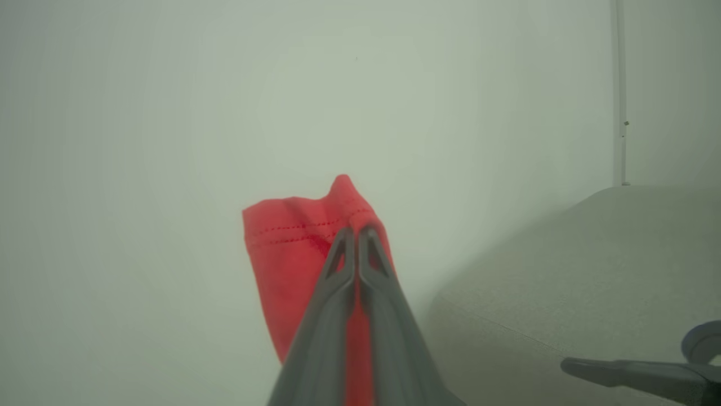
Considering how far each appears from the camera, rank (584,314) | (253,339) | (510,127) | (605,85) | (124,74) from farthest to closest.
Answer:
(605,85) > (510,127) > (253,339) > (584,314) > (124,74)

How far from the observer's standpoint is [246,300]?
558mm

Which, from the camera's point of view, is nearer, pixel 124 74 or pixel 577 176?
pixel 124 74

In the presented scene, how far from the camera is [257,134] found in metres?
0.531

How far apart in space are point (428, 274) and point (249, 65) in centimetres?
70.0

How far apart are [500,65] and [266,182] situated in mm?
789

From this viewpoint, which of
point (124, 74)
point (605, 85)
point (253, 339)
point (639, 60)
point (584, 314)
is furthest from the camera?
point (605, 85)

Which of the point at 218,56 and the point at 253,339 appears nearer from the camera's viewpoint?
the point at 218,56

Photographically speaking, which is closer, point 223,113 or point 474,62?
point 223,113

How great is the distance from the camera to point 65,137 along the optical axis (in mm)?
383

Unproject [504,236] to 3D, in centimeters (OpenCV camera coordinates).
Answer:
(52.7, 7.8, 101.5)

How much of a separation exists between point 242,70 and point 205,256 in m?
0.354

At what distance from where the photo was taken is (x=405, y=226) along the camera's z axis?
2.487 feet

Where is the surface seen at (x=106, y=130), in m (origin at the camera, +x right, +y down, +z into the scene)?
(-0.399, -0.133, 0.410)

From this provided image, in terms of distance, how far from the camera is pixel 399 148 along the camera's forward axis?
0.709 meters

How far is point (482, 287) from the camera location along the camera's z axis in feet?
2.063

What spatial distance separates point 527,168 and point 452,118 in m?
0.444

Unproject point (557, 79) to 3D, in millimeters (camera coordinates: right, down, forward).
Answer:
(735, -512, 1009)

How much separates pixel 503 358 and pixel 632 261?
37.5 centimetres

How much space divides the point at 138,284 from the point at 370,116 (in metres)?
0.572

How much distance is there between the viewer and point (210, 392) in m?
0.541

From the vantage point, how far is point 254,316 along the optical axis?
57.0cm

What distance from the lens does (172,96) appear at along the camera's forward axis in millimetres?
451
